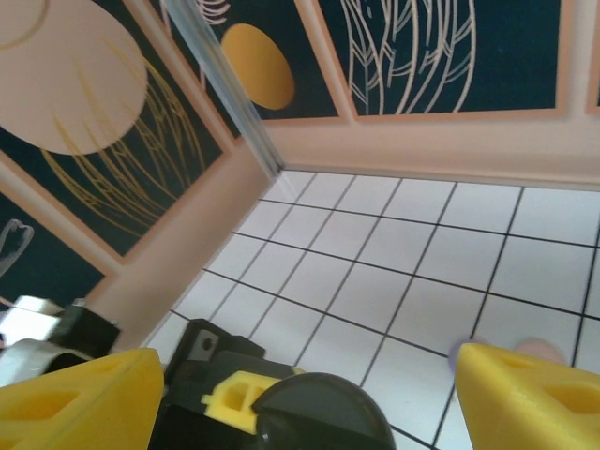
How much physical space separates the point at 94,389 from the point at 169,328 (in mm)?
653

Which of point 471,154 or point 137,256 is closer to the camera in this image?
point 471,154

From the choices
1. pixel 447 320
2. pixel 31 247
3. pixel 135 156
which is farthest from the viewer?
pixel 135 156

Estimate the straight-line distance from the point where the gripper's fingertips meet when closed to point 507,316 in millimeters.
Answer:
436

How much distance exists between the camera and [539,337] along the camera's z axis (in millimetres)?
414

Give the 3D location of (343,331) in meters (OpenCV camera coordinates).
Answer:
(0.062, 0.145, 0.522)

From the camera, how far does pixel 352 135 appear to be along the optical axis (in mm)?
727

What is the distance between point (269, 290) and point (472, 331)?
0.322 meters

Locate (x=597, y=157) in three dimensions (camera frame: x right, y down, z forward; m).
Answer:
(0.410, -0.098, 0.504)

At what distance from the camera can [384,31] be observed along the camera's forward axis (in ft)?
1.758

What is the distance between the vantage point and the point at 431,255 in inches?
21.55

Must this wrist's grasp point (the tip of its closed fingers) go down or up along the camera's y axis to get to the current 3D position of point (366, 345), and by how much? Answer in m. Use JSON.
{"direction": "down", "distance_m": 0.121}

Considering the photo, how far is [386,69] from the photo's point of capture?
22.89 inches

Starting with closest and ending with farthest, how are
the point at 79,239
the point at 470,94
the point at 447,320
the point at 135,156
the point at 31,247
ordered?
the point at 447,320, the point at 470,94, the point at 31,247, the point at 79,239, the point at 135,156

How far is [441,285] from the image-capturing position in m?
0.508

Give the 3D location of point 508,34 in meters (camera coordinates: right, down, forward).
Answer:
(0.259, -0.241, 0.454)

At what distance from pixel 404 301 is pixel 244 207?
0.485 m

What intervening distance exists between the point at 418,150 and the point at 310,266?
0.286 metres

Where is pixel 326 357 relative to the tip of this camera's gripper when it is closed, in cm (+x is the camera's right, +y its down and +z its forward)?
(3.5, 14.1, 41.2)

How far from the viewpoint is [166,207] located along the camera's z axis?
74.1 cm

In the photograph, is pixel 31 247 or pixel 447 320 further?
pixel 31 247

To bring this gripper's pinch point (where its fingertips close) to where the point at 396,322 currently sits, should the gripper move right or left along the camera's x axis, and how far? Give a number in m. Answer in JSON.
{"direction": "right", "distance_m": 0.128}

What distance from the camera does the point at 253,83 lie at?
2.526 feet

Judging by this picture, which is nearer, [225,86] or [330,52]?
[330,52]

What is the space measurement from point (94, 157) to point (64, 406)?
2.160ft

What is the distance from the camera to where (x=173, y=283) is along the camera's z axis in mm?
764

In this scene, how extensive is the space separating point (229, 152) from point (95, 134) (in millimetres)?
285
